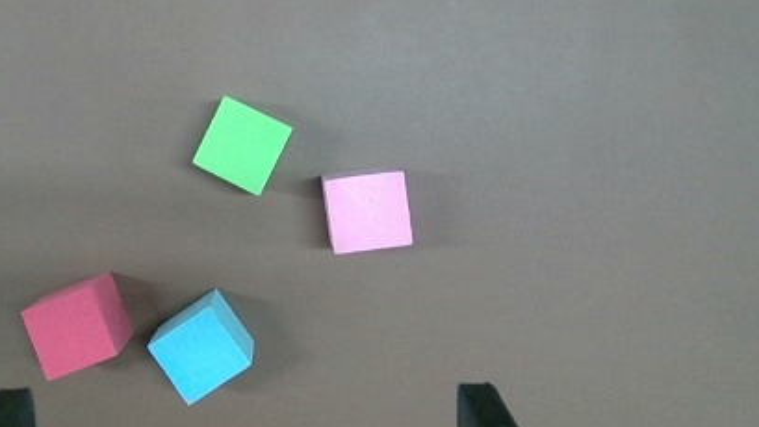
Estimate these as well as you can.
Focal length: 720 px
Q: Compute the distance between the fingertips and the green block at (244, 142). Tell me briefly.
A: roughly 403 mm
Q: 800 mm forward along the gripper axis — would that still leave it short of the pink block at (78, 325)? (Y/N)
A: N
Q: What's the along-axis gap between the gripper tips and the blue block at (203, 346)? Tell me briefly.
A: Still 386 mm.
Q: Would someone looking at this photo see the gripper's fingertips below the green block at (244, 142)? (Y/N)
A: Y.
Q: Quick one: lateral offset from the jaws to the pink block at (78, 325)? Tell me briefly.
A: About 156 mm left.
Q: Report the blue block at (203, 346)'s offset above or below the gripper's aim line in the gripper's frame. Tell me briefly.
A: Go 152 mm down.
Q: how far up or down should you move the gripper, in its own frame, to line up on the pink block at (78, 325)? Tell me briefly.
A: Move 137 mm down.
